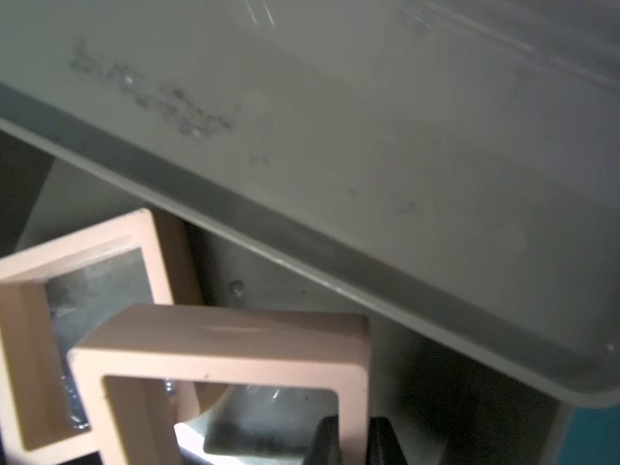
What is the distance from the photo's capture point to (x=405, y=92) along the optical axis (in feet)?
0.26

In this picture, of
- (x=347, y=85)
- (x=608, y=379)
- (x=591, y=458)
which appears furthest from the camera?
(x=591, y=458)

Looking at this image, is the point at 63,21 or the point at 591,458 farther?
the point at 591,458

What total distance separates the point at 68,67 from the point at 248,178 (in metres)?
0.05

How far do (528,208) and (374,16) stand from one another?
0.189ft

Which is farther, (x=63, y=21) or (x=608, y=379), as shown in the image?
(x=63, y=21)

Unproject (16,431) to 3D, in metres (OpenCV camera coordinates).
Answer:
(-0.117, 0.075, 0.140)

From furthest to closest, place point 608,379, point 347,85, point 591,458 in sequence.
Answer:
point 591,458 → point 347,85 → point 608,379

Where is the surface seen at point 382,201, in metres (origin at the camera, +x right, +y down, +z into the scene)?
(0.017, -0.006, 0.075)

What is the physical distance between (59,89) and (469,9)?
10.2cm

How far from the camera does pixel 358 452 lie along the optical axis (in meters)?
0.08

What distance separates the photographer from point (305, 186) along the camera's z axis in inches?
3.07

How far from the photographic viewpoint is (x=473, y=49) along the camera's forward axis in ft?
0.26

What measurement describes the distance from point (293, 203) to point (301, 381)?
3.8cm

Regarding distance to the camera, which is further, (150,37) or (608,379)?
(150,37)

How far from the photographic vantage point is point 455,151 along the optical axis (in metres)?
0.08

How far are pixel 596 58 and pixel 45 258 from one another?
19.2cm

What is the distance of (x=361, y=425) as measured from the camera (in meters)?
0.07

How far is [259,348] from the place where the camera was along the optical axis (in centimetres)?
7.9

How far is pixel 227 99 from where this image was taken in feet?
0.28

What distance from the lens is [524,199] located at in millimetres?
71

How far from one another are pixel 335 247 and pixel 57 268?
0.14m

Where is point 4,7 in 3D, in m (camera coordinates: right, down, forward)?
(-0.076, -0.052, 0.095)
